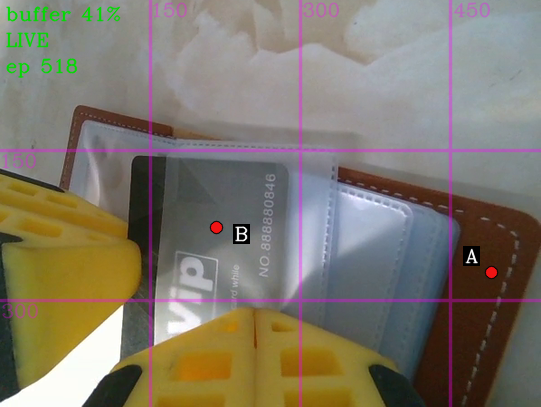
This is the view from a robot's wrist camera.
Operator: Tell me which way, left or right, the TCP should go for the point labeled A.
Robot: right
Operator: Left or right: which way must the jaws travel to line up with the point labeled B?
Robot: left
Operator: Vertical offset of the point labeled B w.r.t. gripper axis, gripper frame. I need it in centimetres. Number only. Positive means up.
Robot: 2
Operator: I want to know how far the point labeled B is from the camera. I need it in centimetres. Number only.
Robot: 10
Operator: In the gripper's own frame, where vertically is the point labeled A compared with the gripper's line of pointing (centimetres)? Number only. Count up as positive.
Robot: 3
